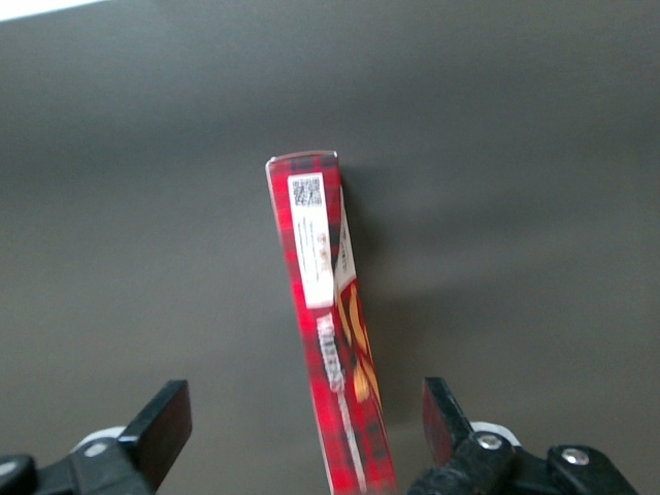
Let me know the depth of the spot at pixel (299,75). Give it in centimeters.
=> 32.1 centimetres.
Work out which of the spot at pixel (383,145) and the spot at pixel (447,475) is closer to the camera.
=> The spot at pixel (447,475).
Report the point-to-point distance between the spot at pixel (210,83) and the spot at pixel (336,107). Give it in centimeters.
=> 10.4 centimetres.
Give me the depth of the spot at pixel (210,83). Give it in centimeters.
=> 32.4 centimetres.
